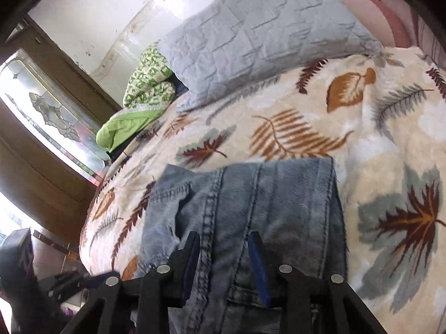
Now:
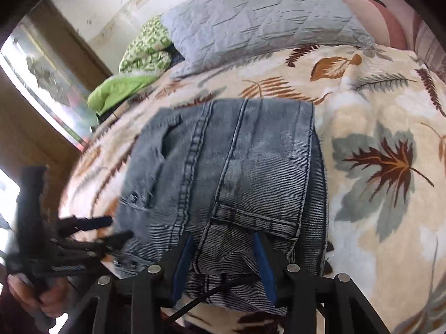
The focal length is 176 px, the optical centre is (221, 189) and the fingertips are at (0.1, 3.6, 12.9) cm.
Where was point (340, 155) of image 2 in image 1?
[366, 224]
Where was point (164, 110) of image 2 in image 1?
[173, 171]
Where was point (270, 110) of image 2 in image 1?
[286, 177]
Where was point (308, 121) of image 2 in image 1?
[326, 185]
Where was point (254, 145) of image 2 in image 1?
[270, 223]
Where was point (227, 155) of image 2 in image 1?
[242, 236]
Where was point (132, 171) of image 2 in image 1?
[148, 242]
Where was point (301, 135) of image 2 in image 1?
[319, 205]
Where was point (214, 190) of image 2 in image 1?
[231, 273]
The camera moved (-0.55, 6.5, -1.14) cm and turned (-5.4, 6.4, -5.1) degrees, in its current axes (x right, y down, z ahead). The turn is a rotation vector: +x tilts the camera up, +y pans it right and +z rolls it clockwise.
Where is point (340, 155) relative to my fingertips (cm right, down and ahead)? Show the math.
In image 1: (366, 224)
Lens distortion: too large to triangulate
Depth ≈ 14.4 cm
Right of the camera ≈ 11.8 cm
Down from the camera ≈ -3.4 cm
From the fingertips = (right, down, depth) - fingertips = (11.8, -3.4, 14.4) - (0.1, 3.6, 12.9) = (11.7, -7.0, 1.5) cm
Would closing now pinch that exact spot? no
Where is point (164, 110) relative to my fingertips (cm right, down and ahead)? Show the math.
In image 1: (173, 171)
Lens distortion: too large to triangulate
Depth ≈ 26.6 cm
Right of the camera ≈ -9.7 cm
Down from the camera ≈ -13.3 cm
From the fingertips = (right, down, depth) - fingertips = (-9.7, -13.3, 26.6) - (0.1, 3.6, 12.9) = (-9.8, -16.9, 13.7) cm
Would closing now pinch that exact spot? no
